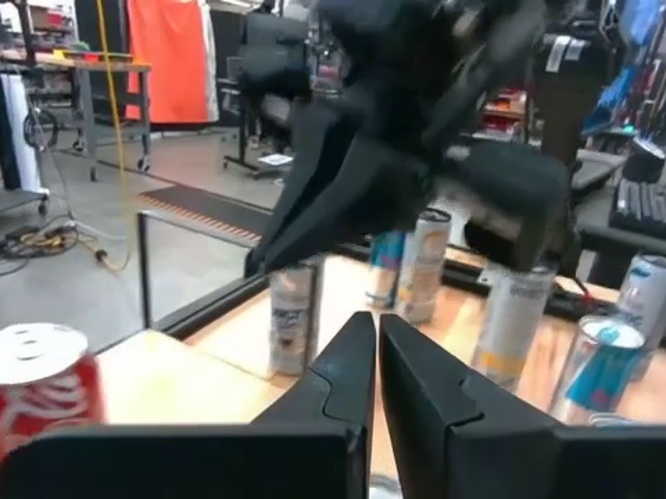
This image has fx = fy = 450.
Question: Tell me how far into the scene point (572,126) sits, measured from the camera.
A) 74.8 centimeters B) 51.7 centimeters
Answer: B) 51.7 centimeters

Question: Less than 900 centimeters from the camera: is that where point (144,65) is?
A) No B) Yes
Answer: B) Yes

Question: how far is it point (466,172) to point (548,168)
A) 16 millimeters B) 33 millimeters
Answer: B) 33 millimeters

